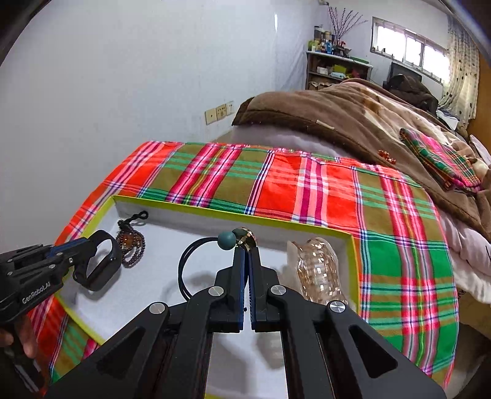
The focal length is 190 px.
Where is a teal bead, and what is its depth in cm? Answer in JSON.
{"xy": [226, 240], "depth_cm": 12.3}
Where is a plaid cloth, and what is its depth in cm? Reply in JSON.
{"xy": [307, 184], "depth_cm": 22.8}
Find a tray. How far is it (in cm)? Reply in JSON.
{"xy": [196, 210], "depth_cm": 17.9}
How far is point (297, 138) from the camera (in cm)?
34.8
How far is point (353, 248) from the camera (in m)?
0.137
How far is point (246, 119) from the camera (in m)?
0.400
